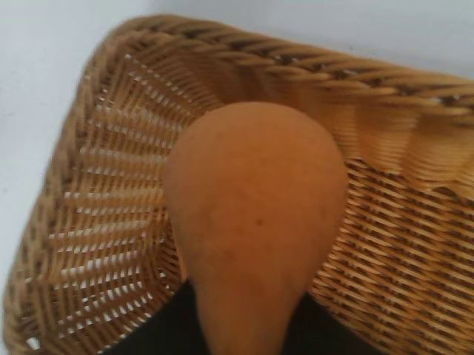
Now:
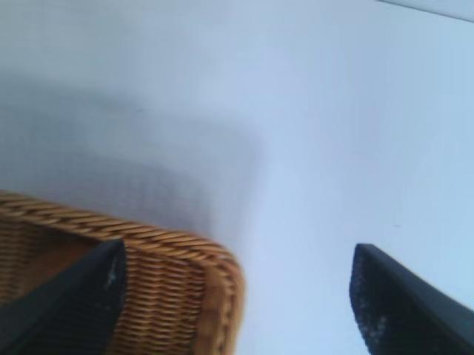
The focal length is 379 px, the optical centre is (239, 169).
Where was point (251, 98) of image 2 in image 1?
out of view
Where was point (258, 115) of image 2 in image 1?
out of view
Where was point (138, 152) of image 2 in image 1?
out of view
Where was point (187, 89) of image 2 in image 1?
out of view
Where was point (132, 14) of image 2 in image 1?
out of view
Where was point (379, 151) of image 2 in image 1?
out of view
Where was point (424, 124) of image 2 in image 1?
out of view
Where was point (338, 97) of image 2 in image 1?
out of view
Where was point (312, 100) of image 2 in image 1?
out of view
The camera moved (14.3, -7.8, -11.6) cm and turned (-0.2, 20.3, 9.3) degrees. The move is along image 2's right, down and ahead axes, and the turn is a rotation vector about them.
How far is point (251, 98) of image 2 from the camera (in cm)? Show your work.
In image 1: out of view, so can't triangulate
Estimated depth ≈ 34.9 cm
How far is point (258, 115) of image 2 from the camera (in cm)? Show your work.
In image 1: out of view, so can't triangulate
Estimated depth ≈ 34.8 cm
